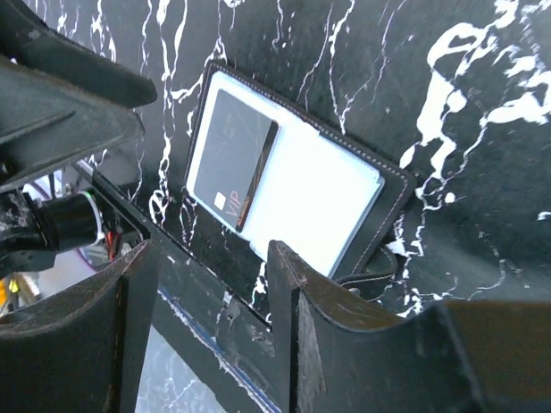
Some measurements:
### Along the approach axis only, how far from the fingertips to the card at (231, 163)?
~10.5 cm

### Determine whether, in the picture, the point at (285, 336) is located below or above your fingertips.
Below

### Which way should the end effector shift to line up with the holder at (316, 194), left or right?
Right

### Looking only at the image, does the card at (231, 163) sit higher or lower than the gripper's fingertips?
Higher

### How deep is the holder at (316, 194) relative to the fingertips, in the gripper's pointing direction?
~6.1 cm

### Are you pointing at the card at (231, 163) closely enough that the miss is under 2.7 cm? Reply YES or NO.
NO

